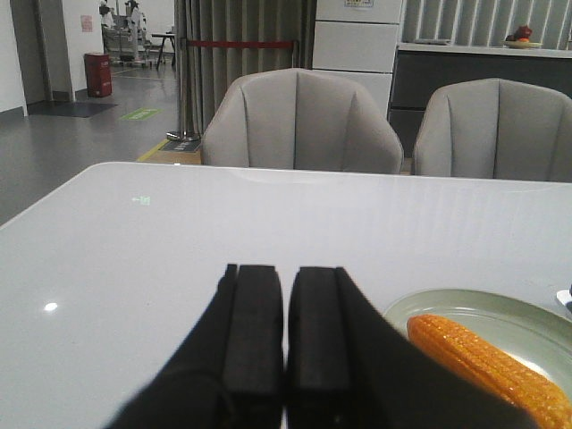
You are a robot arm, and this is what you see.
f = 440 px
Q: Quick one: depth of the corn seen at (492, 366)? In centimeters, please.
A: 32.0 cm
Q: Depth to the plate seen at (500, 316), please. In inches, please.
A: 16.8 in
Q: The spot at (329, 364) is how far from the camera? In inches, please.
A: 3.2 in
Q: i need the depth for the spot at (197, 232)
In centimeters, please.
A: 59.6 cm
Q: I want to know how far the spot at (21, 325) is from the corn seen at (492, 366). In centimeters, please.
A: 39.9 cm
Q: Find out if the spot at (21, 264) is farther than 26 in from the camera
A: no
